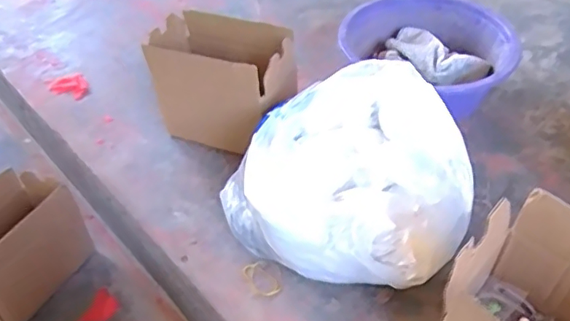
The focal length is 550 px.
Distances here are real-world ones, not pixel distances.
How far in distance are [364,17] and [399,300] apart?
504mm

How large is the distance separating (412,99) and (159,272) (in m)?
0.433

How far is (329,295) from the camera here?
28.07 inches

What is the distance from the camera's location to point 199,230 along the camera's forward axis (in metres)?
0.801

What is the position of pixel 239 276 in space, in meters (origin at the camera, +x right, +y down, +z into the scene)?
(-0.061, 0.156, 0.739)

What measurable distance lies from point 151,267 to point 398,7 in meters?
0.627

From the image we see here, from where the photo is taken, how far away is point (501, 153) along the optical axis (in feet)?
2.853

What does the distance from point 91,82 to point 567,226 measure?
2.733ft

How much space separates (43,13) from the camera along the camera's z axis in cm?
121.0

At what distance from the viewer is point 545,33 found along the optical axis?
1.106 m

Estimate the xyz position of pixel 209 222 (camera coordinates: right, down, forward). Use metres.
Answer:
(-0.111, 0.090, 0.808)

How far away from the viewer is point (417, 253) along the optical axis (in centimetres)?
60.4

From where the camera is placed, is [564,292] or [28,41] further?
[28,41]

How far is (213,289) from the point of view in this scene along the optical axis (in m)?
0.735

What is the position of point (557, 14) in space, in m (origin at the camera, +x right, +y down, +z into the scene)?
(0.571, -0.307, 1.158)

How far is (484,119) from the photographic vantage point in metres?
0.917

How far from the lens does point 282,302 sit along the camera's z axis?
71.1cm

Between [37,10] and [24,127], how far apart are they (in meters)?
0.260

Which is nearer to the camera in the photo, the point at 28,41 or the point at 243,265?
the point at 243,265

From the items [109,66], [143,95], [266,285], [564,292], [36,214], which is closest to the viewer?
[564,292]

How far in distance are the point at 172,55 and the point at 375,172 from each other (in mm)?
322

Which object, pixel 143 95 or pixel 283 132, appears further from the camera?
pixel 143 95

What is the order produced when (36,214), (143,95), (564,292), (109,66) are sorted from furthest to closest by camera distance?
1. (109,66)
2. (143,95)
3. (36,214)
4. (564,292)
